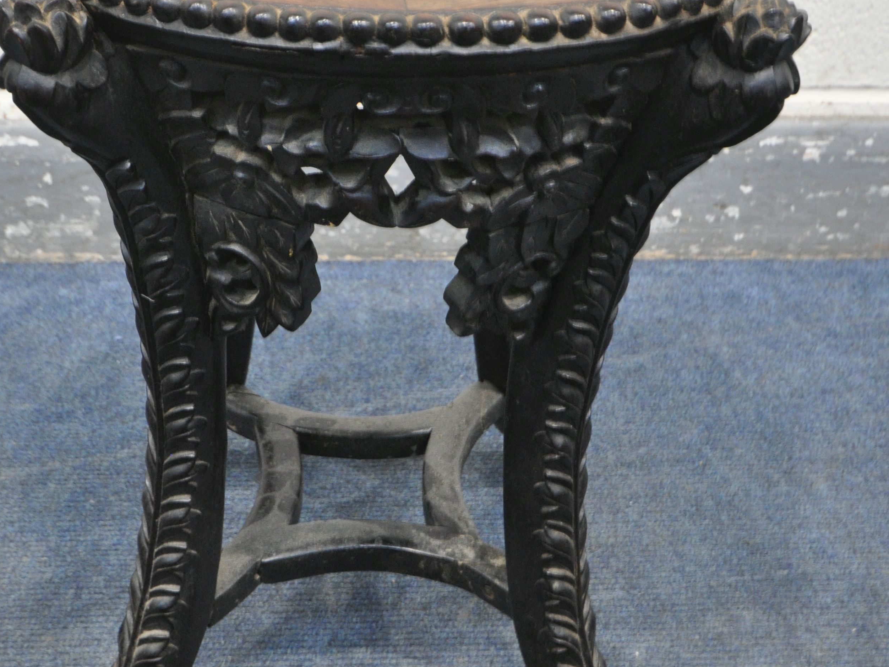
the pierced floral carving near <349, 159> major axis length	7.9 inches.
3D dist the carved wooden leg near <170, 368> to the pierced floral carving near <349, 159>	6.5 inches.
